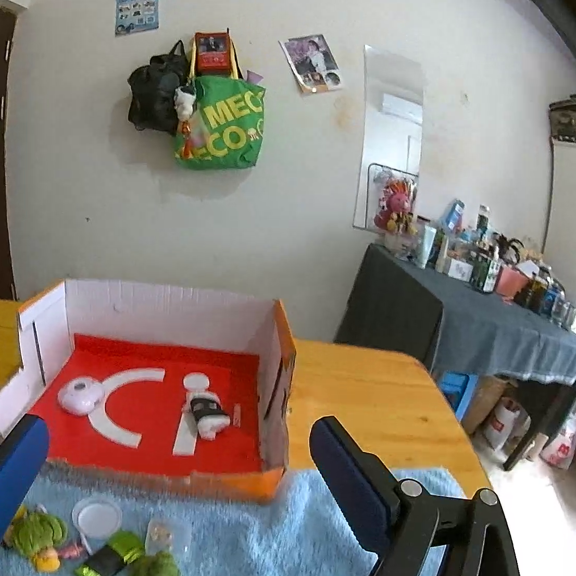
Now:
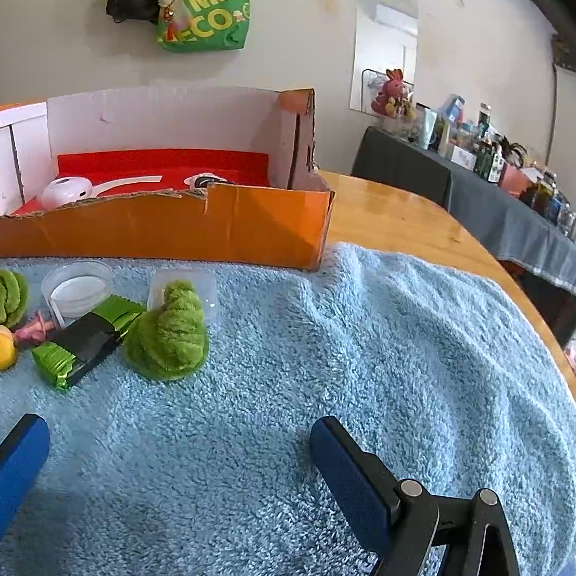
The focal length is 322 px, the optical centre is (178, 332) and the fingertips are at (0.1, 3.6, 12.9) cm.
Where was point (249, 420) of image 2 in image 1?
out of view
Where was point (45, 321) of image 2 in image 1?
[77, 544]
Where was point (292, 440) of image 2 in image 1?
out of view
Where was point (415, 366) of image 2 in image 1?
out of view
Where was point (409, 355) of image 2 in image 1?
out of view
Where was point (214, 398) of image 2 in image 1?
out of view
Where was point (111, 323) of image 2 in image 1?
[121, 555]
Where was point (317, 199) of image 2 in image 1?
[272, 474]
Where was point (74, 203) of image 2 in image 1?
[94, 458]
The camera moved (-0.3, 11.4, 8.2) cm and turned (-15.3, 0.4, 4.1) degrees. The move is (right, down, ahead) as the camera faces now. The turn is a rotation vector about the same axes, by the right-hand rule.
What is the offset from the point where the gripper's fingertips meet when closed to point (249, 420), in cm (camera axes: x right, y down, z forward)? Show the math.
Same point in image 1: out of view, so can't triangulate
Estimated depth ≈ 11.8 cm
Right of the camera = (x - centre x) × depth / focal length = (249 - 178) × 11.8 / 322 = 2.6 cm
Down from the camera = (y - centre y) × depth / focal length = (420 - 332) × 11.8 / 322 = 3.2 cm
Offset = (right, down, depth) - fingertips = (2.6, 3.2, 11.8) - (0.1, 3.6, 12.9) = (2.5, -0.4, -1.1) cm
Between the fingers? maybe
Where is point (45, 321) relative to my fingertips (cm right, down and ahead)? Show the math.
Same point in image 1: (77, 544)
Lens distortion: too large to triangulate
Estimated depth ≈ 14.7 cm
Right of the camera ≈ -6.5 cm
Down from the camera ≈ -0.6 cm
Offset = (right, down, depth) - fingertips = (-6.5, -0.6, 14.7) - (0.1, 3.6, 12.9) = (-6.6, -4.2, 1.8) cm
Between the fingers? no
